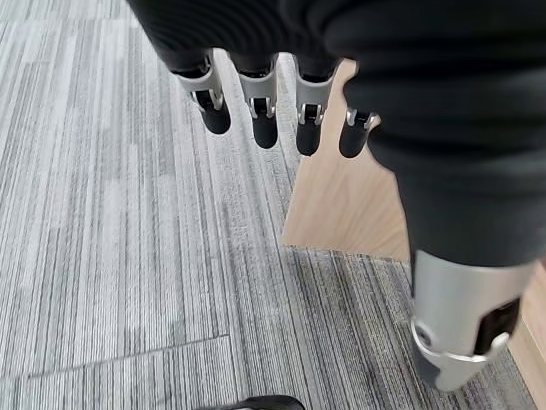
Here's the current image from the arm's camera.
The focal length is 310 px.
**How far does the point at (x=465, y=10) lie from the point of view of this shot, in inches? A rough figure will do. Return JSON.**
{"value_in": 2}

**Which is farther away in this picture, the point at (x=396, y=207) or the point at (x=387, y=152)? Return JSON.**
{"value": "point at (x=396, y=207)"}

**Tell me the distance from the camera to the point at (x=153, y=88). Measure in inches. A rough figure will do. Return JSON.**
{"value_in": 33}

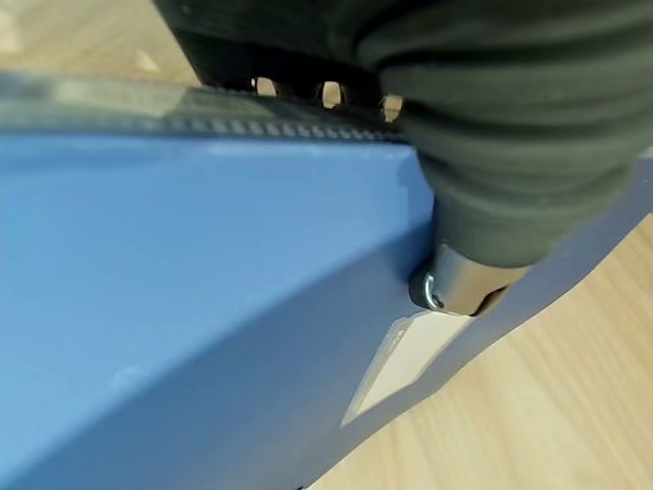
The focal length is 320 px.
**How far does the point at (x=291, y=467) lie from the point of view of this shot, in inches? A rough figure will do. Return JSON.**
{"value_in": 7}

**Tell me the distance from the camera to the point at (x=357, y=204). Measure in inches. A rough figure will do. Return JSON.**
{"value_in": 3}

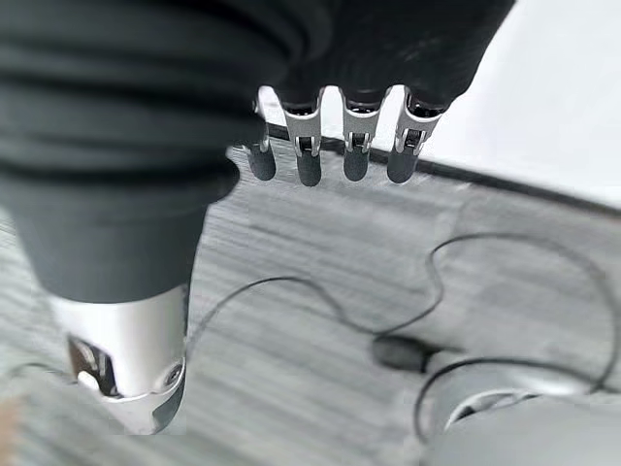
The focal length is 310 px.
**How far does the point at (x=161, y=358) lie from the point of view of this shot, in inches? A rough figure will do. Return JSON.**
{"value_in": 3}

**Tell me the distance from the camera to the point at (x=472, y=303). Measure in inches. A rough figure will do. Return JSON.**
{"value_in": 23}

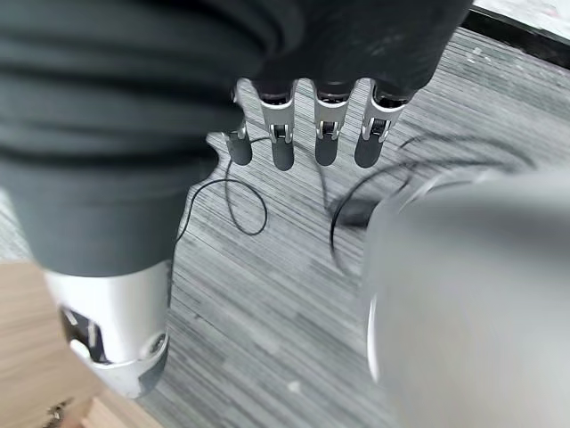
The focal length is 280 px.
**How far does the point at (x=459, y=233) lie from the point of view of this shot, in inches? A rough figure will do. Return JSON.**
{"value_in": 9}

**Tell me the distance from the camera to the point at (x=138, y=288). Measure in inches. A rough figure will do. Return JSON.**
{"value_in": 3}

